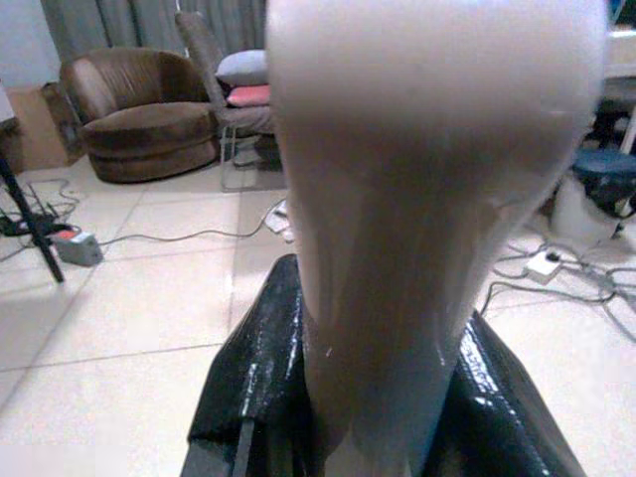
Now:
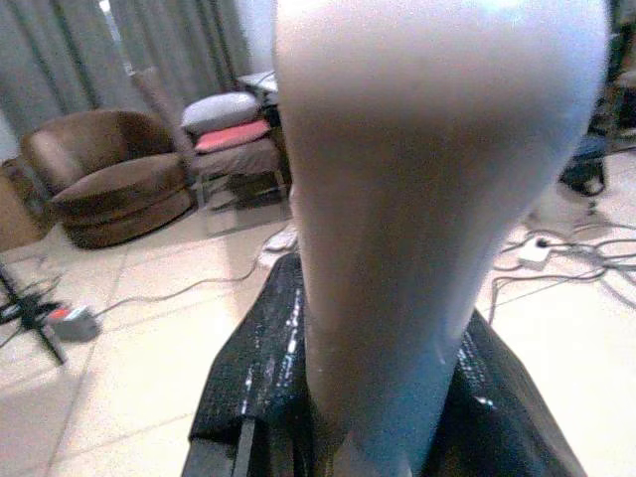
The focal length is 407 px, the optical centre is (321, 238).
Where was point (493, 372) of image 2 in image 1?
on the gripper
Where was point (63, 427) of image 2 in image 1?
[48, 339]
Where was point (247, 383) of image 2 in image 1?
on the gripper
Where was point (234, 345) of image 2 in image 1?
on the gripper
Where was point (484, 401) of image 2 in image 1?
on the gripper
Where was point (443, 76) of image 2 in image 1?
moved
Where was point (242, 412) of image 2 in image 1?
on the gripper
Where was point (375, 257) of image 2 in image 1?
moved
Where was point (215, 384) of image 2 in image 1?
on the gripper
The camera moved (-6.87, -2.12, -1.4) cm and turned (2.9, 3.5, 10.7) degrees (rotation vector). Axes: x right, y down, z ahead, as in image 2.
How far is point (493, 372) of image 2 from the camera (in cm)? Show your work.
Match in image 1: it moves with the camera, so can't triangulate
Depth ≈ 5.8 cm
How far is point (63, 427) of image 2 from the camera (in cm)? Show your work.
Match in image 1: (48, 339)
Lens distortion: small
Corrected for the turn = (48, 339) rotated by (-2.9, -3.5, -10.7) degrees = (33, 421)
Shift in x = 33 - 63 = -30 px
Pixels from centre = 33 - 321 = -288 px
Depth = (focal length · move right - pixels from centre · move ahead) / shift = (407 · (-6.87) - (-288) · (-1.4)) / (-30) = (-2796.09 - 403.2) / (-30) = -3199.29 / (-30) = 106.6 cm
